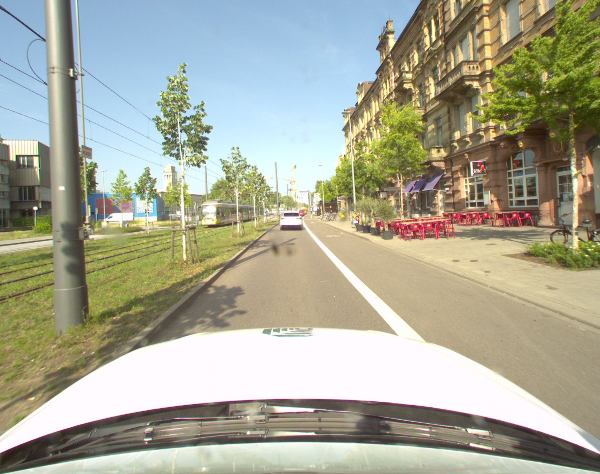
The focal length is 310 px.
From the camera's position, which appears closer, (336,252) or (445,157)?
(336,252)

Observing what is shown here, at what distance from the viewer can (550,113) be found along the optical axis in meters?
8.27

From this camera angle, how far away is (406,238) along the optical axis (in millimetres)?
13711

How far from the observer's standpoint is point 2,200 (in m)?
51.5

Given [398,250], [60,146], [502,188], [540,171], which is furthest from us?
[502,188]

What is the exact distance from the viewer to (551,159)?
44.7 feet

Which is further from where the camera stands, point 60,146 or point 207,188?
point 207,188

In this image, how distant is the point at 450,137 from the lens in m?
21.6

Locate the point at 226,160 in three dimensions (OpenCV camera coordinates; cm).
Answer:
(-454, -459, 1837)

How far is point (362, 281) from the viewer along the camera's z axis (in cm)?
680

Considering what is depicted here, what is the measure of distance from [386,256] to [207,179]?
4662cm

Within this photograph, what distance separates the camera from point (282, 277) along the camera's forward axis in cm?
726

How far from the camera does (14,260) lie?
1226 cm

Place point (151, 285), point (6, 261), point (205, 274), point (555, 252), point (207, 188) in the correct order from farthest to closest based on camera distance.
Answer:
point (207, 188) > point (6, 261) > point (555, 252) > point (205, 274) > point (151, 285)

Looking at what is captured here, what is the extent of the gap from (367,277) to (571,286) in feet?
11.5

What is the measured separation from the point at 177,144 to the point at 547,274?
966cm

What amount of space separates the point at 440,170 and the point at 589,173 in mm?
11292

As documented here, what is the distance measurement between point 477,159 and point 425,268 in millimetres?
14105

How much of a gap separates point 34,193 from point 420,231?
76605mm

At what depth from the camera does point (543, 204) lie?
14.5 meters

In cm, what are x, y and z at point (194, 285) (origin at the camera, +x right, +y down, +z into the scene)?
(-211, 94, 614)

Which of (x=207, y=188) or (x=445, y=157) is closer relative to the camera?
(x=445, y=157)

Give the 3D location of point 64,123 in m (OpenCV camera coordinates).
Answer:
(-3.04, -1.45, 3.73)
